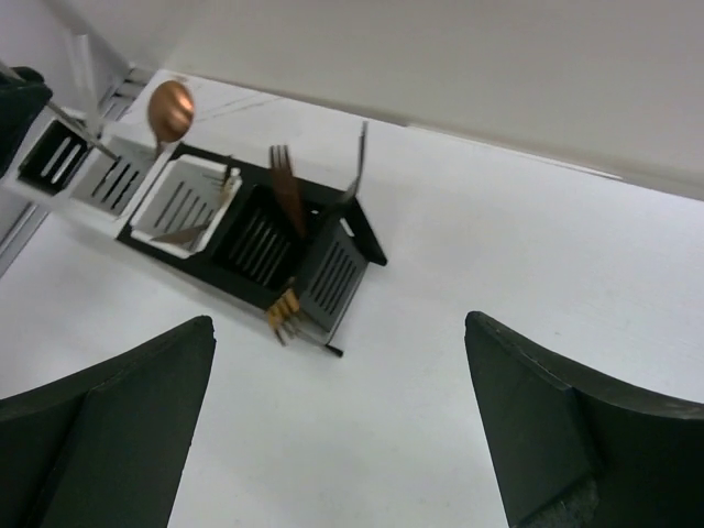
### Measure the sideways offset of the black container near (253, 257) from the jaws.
Left by 8.2 centimetres.

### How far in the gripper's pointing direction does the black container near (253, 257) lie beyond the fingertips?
16.9 centimetres.

